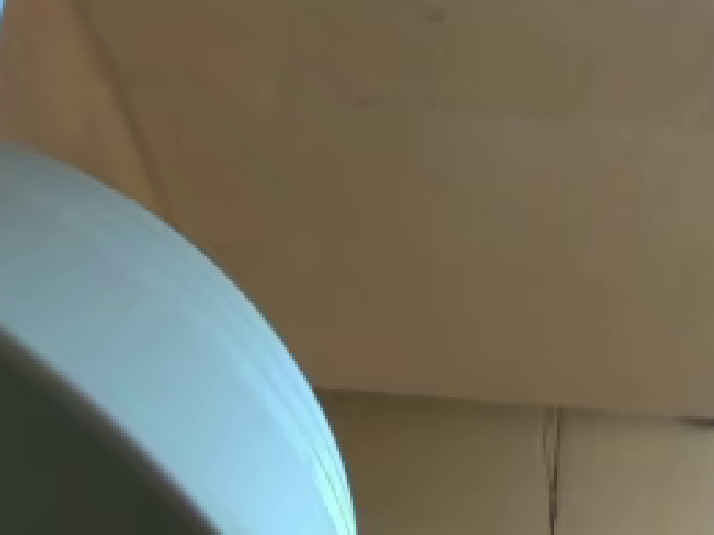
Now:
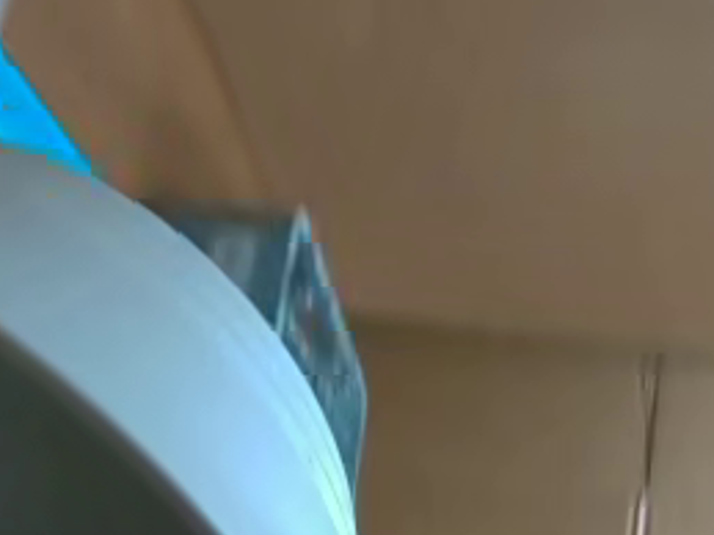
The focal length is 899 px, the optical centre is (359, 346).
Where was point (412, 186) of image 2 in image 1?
[320, 257]
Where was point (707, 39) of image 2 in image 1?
[571, 122]
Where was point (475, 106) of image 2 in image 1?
[375, 182]
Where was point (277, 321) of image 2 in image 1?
hidden
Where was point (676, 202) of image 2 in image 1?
[559, 268]
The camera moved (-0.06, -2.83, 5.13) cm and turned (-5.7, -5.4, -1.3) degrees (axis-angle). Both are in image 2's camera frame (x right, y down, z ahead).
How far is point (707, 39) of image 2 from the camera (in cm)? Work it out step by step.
Same point in image 1: (571, 122)
Lens distortion: small
With the camera's turn undone = (571, 122) rotated by (5.7, 5.4, 1.3) degrees = (677, 23)
Disparity in x = 677 − 707 = -30 px
Pixels from centre = 677 − 359 = 318 px
Depth = (focal length × move right − pixels from centre × move ahead) / disparity = (899 × (-0.06) − 318 × 5.13) / (-30) = (-53.94 − 1631.34) / (-30) = -1685.28 / (-30) = 56.2 cm
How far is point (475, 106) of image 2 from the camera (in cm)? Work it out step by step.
Same point in image 1: (375, 182)
Lens distortion: small
With the camera's turn undone = (375, 182) rotated by (5.7, 5.4, 1.3) degrees = (466, 88)
Disparity in y = 88 − 106 = -18 px
Pixels from centre = 88 − 346 = -258 px
Depth = (focal length × move down − pixels from centre × move ahead) / disparity = (899 × (-2.83) − (-258) × 5.13) / (-18) = (-2544.17 − (-1323.54)) / (-18) = -1220.63 / (-18) = 67.8 cm
